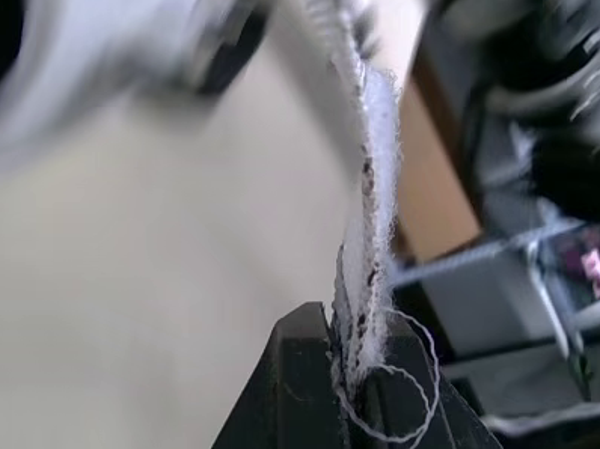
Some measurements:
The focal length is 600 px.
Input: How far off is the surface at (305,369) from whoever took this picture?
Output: The surface at (305,369) sits about 7.0 centimetres away.
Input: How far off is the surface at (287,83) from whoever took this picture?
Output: The surface at (287,83) sits about 31.1 centimetres away.
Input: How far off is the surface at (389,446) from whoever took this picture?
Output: The surface at (389,446) sits about 6.2 centimetres away.
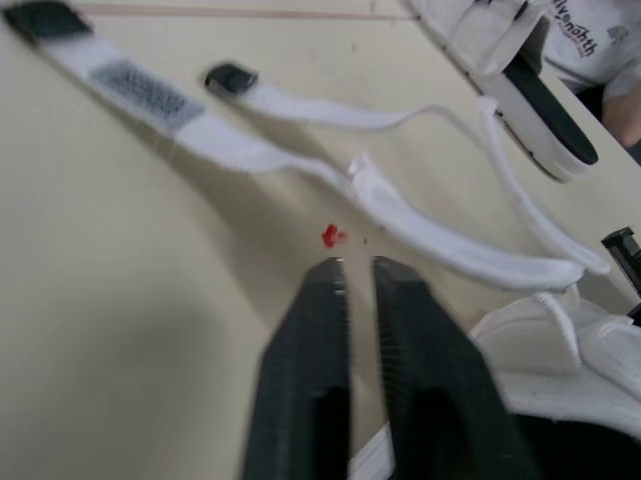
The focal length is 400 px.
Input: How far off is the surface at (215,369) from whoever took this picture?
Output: The surface at (215,369) sits about 12.0 centimetres away.
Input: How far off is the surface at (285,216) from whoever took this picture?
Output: The surface at (285,216) sits about 16.5 centimetres away.
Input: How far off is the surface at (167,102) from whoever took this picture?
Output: The surface at (167,102) sits about 15.6 centimetres away.
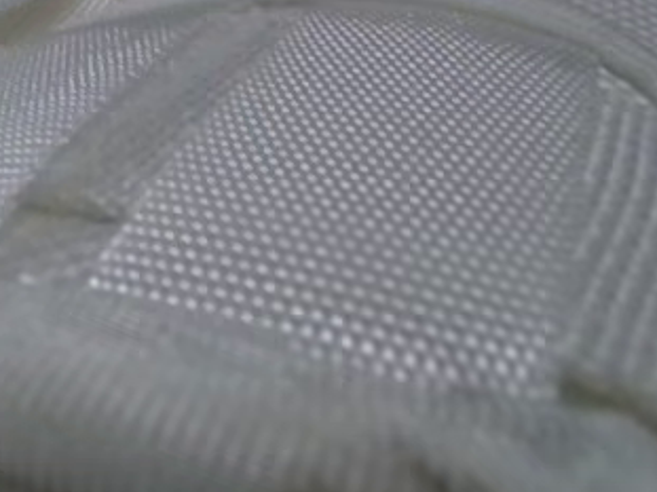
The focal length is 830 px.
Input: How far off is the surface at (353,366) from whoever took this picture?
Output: The surface at (353,366) sits about 4.7 centimetres away.
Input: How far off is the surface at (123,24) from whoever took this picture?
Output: The surface at (123,24) sits about 6.4 centimetres away.
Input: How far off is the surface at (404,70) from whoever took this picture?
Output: The surface at (404,70) sits about 5.8 centimetres away.
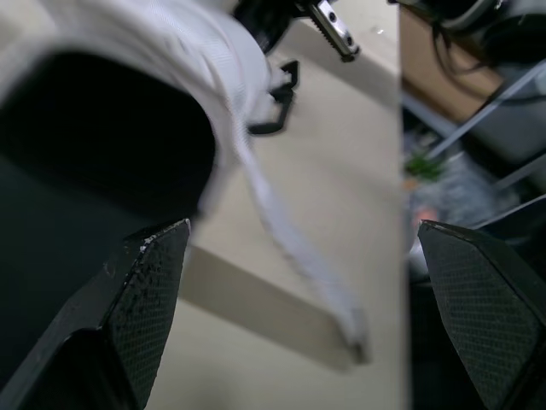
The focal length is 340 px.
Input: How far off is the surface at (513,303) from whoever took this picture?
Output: The surface at (513,303) sits about 6.4 centimetres away.
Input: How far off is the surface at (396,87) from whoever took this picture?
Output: The surface at (396,87) sits about 39.3 centimetres away.
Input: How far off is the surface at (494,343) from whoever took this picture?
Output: The surface at (494,343) sits about 6.9 centimetres away.
